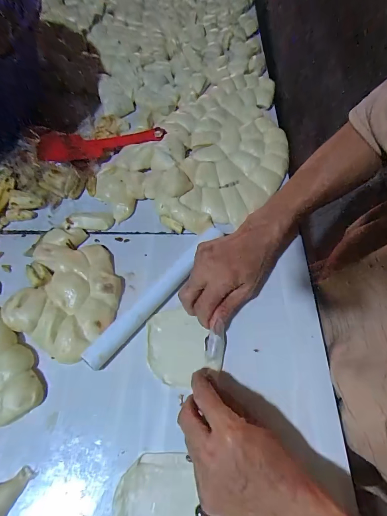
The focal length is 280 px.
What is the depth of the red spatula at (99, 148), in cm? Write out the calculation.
Edge pixels: (36, 145), (160, 140)
True span ~ 20.0 cm
Span in pixels = sqrt((160 - 36)**2 + (145 - 140)**2) = 124 px
Depth = focal length * true span / span in pixels = 280 * 20.0 / 124 = 45.2 cm
